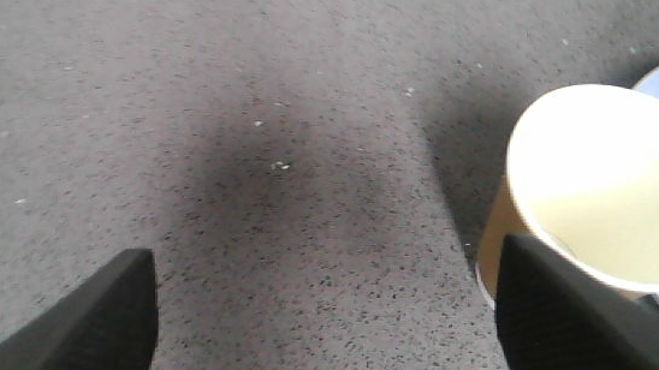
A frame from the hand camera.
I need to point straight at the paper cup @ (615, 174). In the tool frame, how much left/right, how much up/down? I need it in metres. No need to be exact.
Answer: Shift 0.13 m to the right and 0.05 m down.
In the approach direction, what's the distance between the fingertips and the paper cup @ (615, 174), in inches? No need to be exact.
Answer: About 6 in, forward only.
